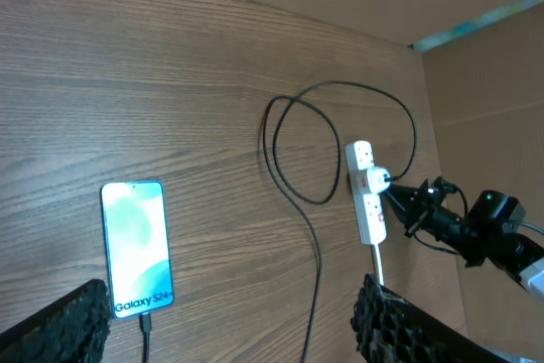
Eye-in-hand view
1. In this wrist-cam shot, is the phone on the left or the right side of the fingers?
The phone? left.
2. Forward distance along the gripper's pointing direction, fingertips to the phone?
Roughly 26 cm ahead of the tips.
